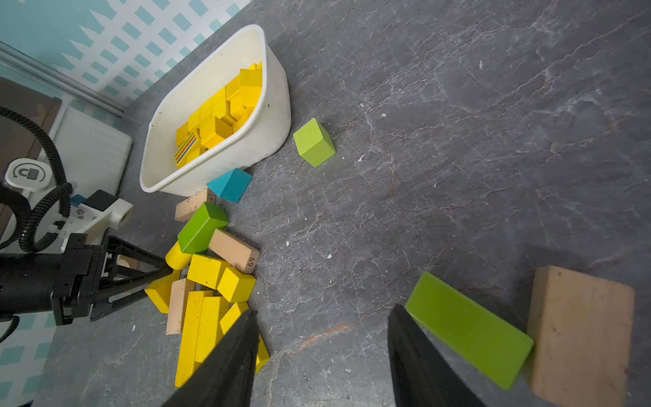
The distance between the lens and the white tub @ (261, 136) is 257 mm.
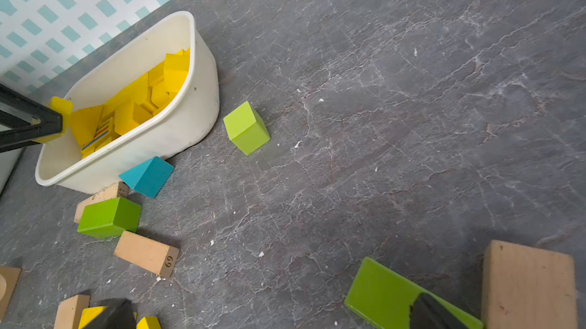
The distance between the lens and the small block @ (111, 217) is 289 mm.
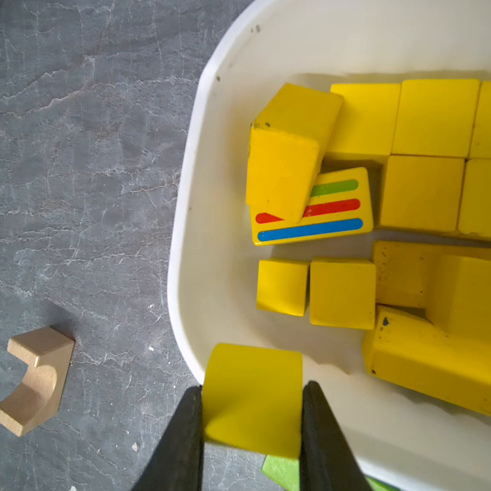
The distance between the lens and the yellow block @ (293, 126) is 116 mm.
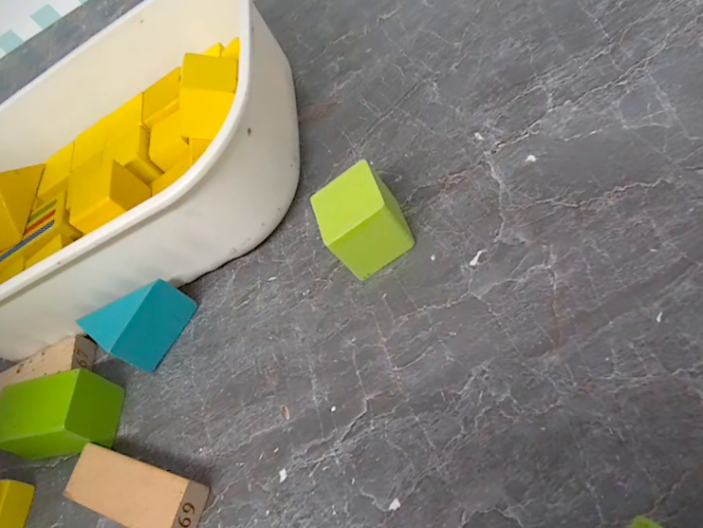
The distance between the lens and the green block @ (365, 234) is 265 mm.
